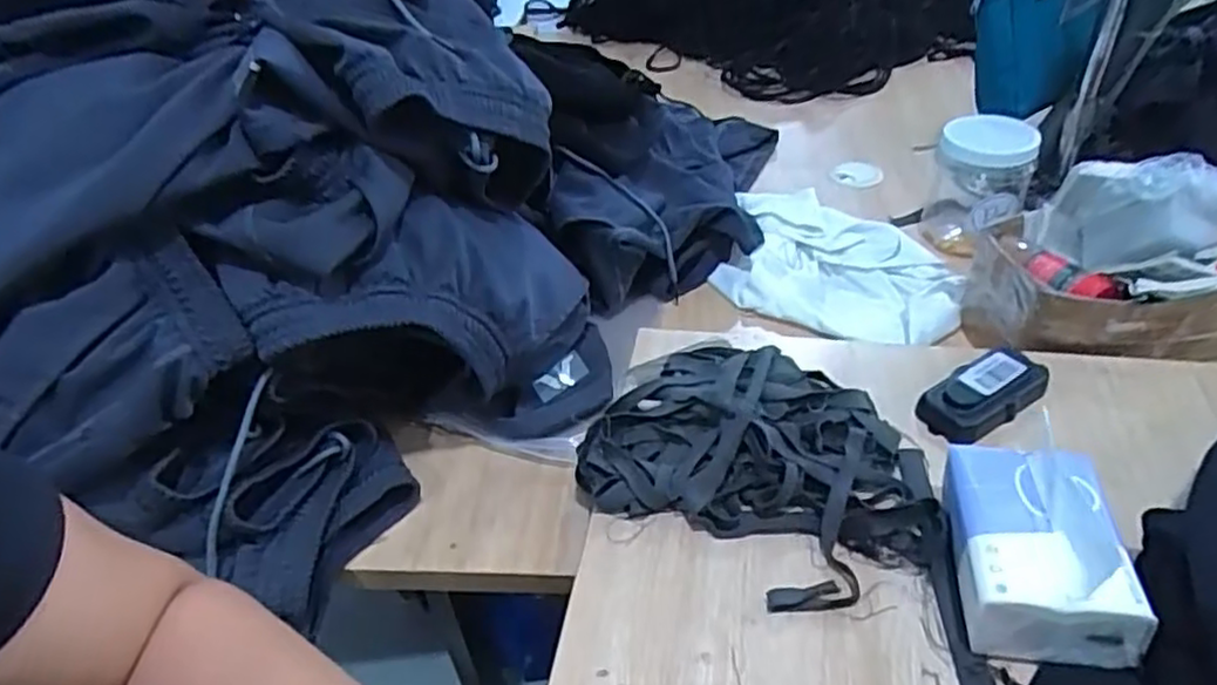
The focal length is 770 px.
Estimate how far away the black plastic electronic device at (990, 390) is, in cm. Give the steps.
Edges: (930, 432), (1032, 360)
Real span ≈ 9.6 cm
Apparent span = sqrt((1032 - 930)^2 + (432 - 360)^2) = 125 px
Distance = focal length * real span / apparent span = 770 * 9.6 / 125 = 59.1 cm
